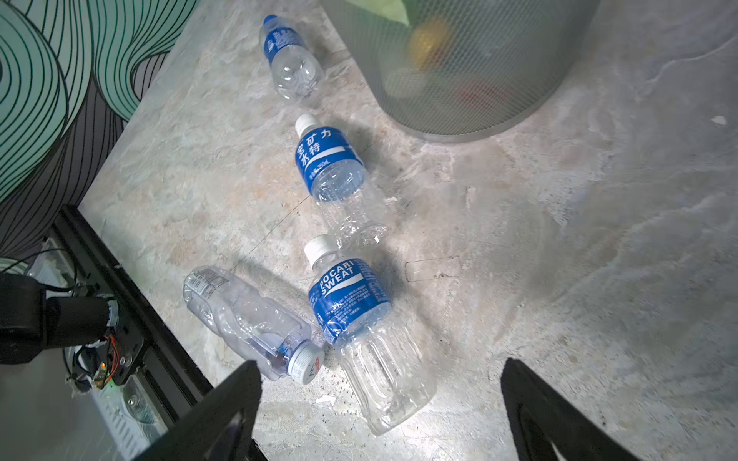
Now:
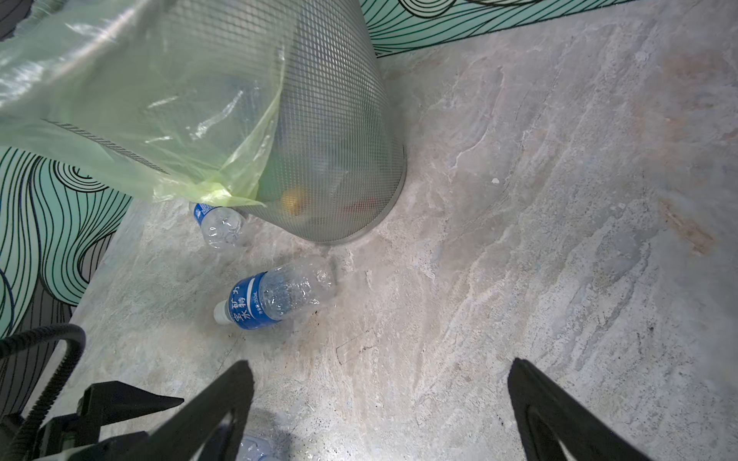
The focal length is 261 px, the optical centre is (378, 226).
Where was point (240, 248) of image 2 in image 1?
[309, 110]
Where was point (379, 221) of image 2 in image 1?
[506, 127]
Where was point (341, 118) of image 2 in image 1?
out of view
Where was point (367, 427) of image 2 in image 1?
[424, 356]
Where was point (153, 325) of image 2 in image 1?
[203, 167]
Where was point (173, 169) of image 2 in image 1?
out of view
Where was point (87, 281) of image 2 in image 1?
[138, 98]
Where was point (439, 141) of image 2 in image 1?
[641, 35]
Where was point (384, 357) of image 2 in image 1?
[465, 294]
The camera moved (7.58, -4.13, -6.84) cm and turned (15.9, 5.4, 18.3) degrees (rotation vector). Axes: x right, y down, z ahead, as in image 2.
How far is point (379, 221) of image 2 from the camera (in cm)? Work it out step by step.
Same point in image 1: (506, 127)
Lens distortion: small
Without the rotation = (506, 127) rotated by (-15.9, -5.4, -18.3) degrees = (446, 178)
Parallax in x = 446 - 379 = 67 px
Pixels from centre = 446 - 378 = 68 px
Depth = (focal length × move right - pixels from centre × move ahead) / parallax = (261 × 7.58 - 68 × (-6.84)) / 67 = (1978.38 - (-465.12)) / 67 = 2443.5 / 67 = 36.5 cm
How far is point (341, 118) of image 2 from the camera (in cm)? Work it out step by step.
Same point in image 1: out of view, so can't triangulate
Depth ≈ 21.8 cm
